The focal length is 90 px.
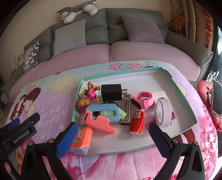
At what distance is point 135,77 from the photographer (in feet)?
0.925

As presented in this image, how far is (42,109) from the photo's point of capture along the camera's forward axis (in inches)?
9.55

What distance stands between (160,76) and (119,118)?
227 millimetres

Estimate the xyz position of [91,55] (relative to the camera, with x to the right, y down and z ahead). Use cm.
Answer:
(-14.3, -28.5, 51.4)

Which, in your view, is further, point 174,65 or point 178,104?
point 174,65

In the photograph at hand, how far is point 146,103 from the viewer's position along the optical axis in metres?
0.164

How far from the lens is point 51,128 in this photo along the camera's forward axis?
195mm

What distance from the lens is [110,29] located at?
0.733 m

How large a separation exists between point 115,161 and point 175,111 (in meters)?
0.190

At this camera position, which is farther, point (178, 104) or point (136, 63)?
point (136, 63)

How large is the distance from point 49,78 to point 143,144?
0.529 m

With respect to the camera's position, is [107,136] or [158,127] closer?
[158,127]

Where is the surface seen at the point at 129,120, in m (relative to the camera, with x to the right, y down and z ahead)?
(0.037, 0.049, 0.175)

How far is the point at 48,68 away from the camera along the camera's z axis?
0.509 m

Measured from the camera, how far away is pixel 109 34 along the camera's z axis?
30.30 inches

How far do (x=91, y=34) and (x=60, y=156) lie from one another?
1029 millimetres

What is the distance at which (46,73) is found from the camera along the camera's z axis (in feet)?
1.519
